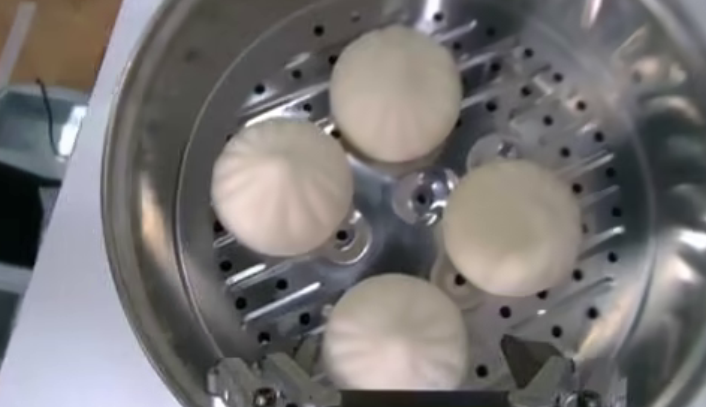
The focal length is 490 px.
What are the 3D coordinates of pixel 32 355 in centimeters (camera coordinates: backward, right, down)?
(-41.4, -26.3, 12.6)

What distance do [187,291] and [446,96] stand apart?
7.01 inches

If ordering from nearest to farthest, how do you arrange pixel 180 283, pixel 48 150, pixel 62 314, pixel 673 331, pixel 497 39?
pixel 673 331
pixel 180 283
pixel 497 39
pixel 62 314
pixel 48 150

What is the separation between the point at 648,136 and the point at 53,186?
98.5cm

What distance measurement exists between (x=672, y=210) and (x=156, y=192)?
0.890ft

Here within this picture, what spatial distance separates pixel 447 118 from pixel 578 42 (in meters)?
0.10

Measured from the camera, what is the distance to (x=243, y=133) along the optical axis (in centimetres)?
26.4

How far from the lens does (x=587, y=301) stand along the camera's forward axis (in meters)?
0.27

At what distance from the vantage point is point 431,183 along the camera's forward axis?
292mm

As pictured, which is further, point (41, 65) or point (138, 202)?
point (41, 65)

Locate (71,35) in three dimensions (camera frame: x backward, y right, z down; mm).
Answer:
(-1324, -720, -429)

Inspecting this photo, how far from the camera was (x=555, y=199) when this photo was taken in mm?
244

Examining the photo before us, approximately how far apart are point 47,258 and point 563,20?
1.453 feet

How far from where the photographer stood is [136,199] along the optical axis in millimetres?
240

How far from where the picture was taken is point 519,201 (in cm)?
24.1

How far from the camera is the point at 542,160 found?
293mm

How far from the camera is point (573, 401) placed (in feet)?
0.48

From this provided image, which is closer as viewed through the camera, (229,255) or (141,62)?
(141,62)

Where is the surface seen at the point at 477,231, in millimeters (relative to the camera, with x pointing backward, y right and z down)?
(-250, 65, 14)

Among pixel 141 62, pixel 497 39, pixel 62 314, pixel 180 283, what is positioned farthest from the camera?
pixel 62 314

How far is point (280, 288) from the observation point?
28.4 centimetres

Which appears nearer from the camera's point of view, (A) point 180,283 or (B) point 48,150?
(A) point 180,283

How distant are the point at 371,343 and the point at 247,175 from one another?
0.10 metres
